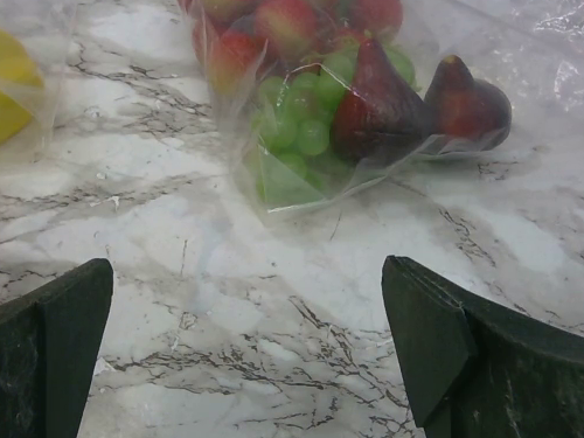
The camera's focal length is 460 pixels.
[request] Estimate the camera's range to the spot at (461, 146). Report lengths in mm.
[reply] 239 mm
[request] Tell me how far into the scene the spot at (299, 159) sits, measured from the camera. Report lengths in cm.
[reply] 22.0 cm
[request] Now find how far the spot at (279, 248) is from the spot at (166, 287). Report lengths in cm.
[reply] 6.1 cm
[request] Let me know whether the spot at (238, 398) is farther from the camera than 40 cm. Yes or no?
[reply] no
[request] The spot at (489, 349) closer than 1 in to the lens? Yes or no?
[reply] no
